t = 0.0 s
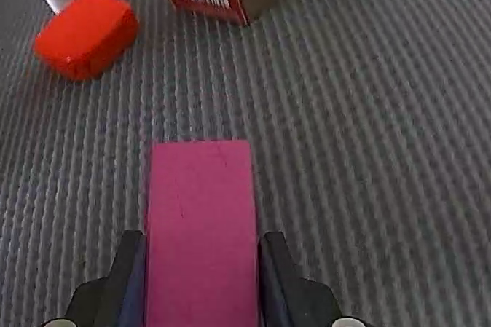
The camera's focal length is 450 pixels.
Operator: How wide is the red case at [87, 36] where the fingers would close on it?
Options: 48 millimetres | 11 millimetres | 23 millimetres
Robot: 48 millimetres
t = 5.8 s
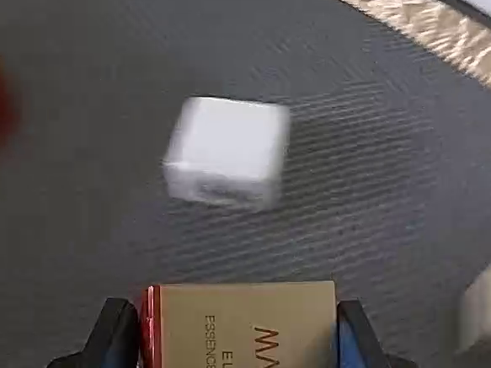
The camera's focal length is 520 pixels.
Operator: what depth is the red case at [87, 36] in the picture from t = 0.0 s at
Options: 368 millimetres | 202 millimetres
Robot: 202 millimetres
